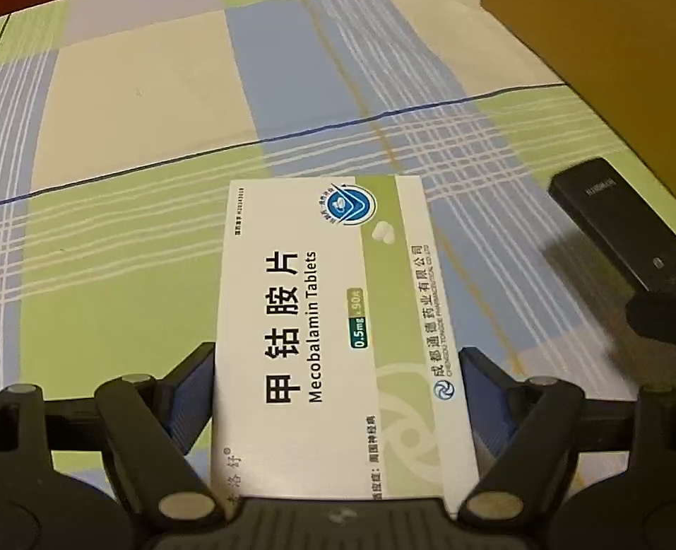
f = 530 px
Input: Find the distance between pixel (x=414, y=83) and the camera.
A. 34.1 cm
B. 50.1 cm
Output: A.
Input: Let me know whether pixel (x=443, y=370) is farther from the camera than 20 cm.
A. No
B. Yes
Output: A.
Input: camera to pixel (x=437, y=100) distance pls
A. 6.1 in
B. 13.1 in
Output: B.
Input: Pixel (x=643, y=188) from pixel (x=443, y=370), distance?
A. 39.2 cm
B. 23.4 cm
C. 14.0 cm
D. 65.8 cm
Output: B.
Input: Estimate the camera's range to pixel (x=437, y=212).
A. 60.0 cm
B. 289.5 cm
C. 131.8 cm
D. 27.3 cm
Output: D.
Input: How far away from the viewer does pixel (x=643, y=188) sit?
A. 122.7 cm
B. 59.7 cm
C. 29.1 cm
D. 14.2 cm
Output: C.
